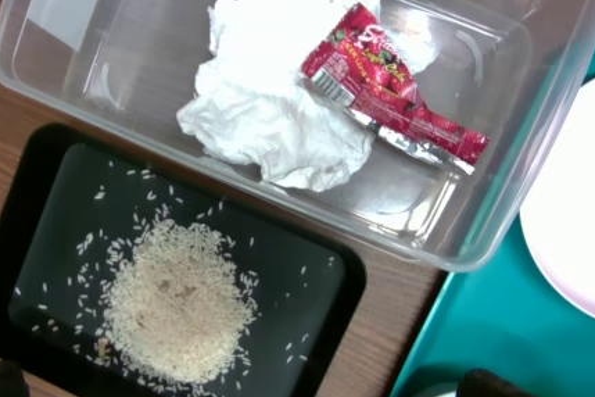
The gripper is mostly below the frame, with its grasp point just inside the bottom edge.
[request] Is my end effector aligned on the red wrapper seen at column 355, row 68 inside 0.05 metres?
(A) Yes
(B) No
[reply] B
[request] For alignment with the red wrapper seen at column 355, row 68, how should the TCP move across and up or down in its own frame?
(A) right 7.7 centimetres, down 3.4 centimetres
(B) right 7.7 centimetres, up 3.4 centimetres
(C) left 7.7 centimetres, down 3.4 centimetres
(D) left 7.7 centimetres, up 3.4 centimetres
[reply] B
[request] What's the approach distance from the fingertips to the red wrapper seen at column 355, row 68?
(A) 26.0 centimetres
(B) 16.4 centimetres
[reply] A
